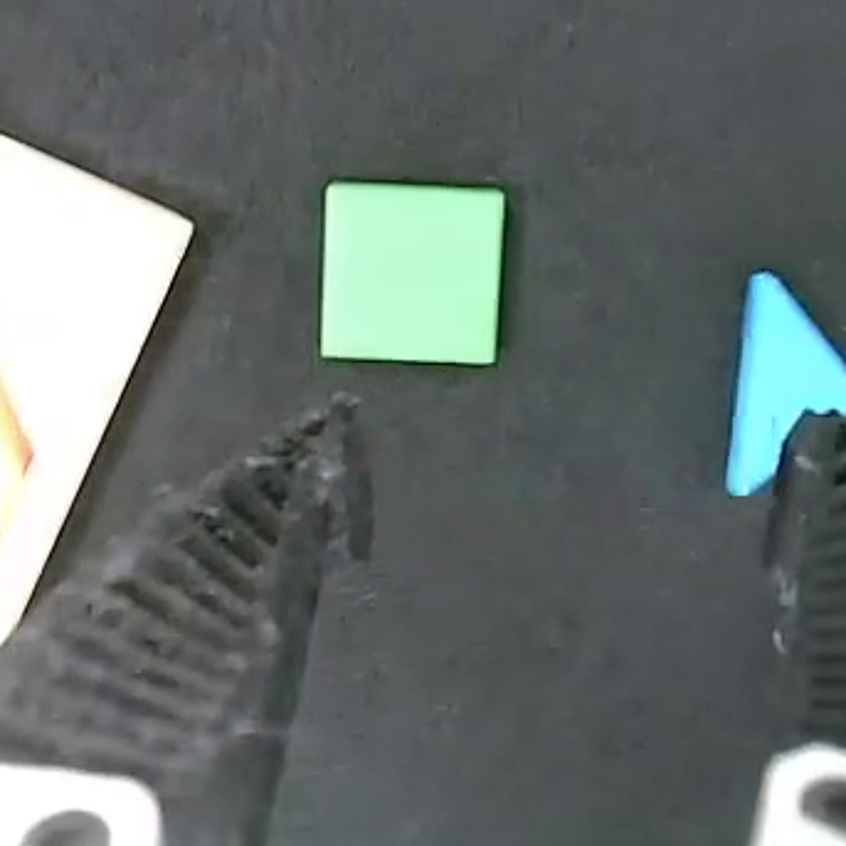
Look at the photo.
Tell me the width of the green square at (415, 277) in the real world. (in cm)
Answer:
3.7
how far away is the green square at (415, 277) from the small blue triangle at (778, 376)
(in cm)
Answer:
7.9
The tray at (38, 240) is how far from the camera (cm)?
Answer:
22.9
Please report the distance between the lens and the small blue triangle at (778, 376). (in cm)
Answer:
23.4
